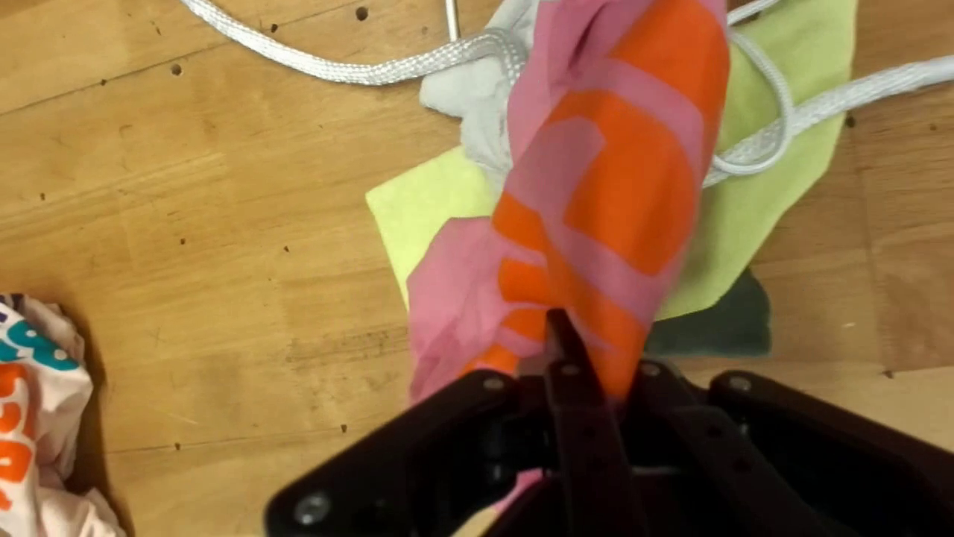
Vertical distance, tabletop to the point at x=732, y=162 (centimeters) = 4.2
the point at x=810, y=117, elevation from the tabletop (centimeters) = 3.3
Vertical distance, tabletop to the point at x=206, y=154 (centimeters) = 0.0
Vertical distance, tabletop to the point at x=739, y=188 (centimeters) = 3.7
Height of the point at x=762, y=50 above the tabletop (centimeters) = 2.8
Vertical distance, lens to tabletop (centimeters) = 37.2
